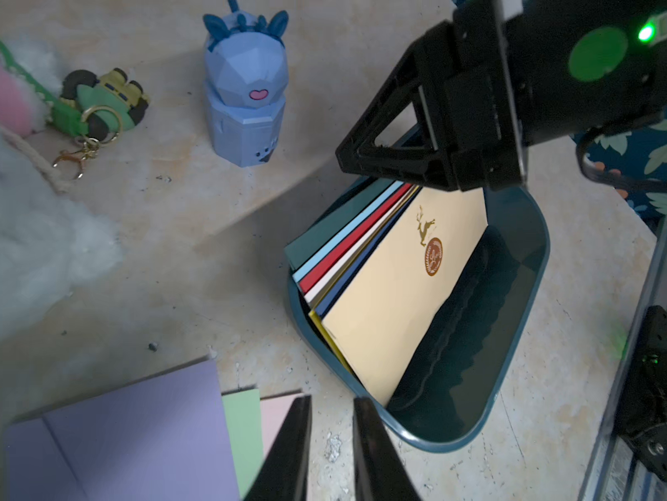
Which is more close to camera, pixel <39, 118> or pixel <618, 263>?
Pixel <39, 118>
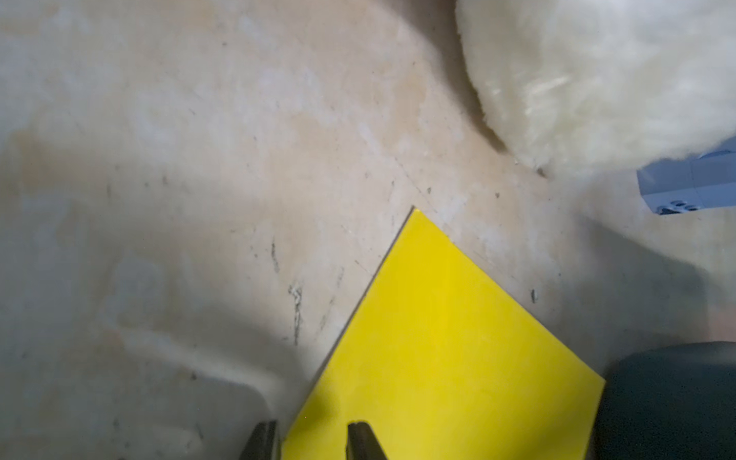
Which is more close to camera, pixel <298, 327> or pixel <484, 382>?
Pixel <298, 327>
